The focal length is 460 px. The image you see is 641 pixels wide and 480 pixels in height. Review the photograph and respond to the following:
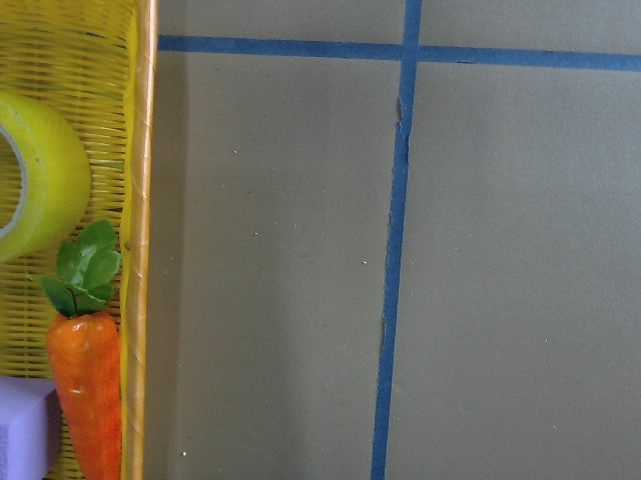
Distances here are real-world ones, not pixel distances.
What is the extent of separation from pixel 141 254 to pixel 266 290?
9.4 centimetres

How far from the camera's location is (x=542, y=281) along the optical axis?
1.038ft

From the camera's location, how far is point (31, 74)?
308mm

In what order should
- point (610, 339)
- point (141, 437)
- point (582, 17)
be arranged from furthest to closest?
point (610, 339)
point (582, 17)
point (141, 437)

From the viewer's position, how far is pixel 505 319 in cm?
32.0

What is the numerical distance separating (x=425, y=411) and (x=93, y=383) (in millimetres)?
224

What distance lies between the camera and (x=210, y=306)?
0.325 metres

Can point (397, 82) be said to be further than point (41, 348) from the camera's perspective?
No

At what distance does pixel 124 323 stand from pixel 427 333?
19.7 cm

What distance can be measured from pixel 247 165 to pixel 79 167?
108mm

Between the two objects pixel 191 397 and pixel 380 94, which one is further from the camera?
pixel 191 397

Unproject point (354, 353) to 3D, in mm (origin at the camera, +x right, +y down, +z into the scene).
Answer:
(23, 81, 326)

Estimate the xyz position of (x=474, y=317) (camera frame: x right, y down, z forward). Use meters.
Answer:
(0.106, 0.055, 0.321)

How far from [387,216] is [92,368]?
0.701ft

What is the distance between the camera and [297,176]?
1.026 feet

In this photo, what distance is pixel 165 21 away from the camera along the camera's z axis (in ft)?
0.997

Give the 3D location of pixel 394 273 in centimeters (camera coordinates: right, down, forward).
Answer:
(5.0, 2.4, 31.9)

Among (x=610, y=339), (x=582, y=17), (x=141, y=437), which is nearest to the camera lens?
(x=141, y=437)

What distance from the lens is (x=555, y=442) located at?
329 millimetres

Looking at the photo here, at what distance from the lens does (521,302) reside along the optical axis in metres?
0.318

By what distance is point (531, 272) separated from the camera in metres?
0.316

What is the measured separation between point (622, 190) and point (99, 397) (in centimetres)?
36.9

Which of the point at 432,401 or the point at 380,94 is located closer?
the point at 380,94
